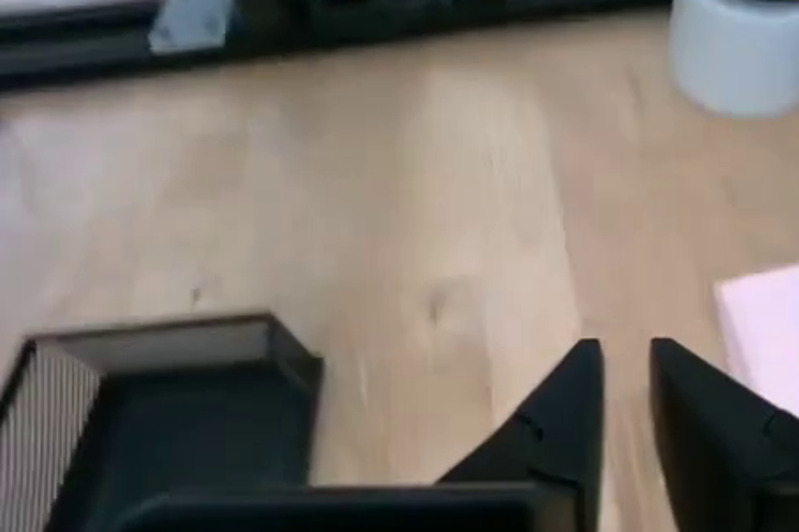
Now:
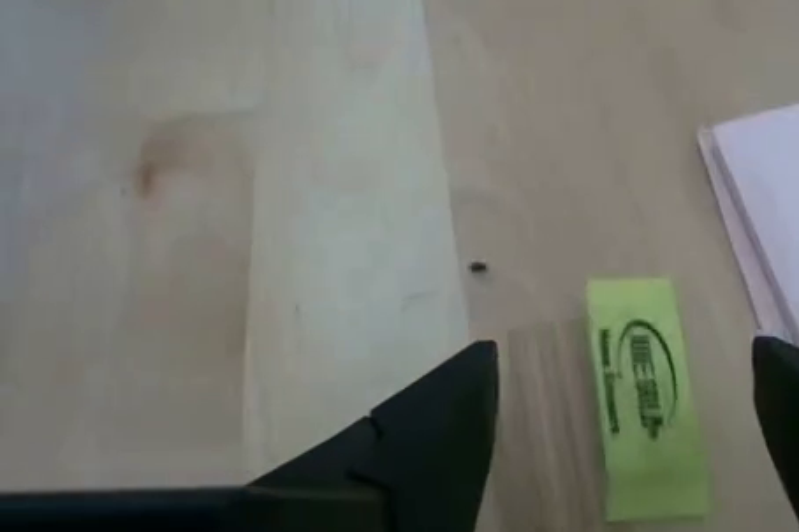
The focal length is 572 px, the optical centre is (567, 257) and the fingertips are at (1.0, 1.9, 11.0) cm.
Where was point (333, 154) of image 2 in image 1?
[519, 300]
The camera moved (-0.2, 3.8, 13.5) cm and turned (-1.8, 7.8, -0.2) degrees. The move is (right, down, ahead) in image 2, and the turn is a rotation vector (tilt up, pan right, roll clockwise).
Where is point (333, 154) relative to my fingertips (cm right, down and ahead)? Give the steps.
Same point in image 1: (519, 300)
Lens distortion: small
With the camera's turn undone = (519, 300) rotated by (1.8, -7.8, 0.2) degrees = (439, 282)
Parallax in y = 282 - 154 = 128 px
Pixels from centre = 282 - 257 = 25 px
Depth = (focal length * move down - pixels from centre * move ahead) / parallax = (572 * 3.8 - 25 * 13.5) / 128 = (2173.6 - 337.5) / 128 = 1836.1 / 128 = 14.3 cm
Right of the camera = (x - centre x) * depth / focal length = (333 - 567) * 14.3 / 572 = -5.9 cm
Down from the camera = (y - centre y) * depth / focal length = (154 - 257) * 14.3 / 572 = -2.6 cm
From the fingertips = (right, down, depth) - fingertips = (-5.9, -2.6, 14.3) - (1.0, 1.9, 11.0) = (-6.9, -4.5, 3.3) cm
Between the fingers? no
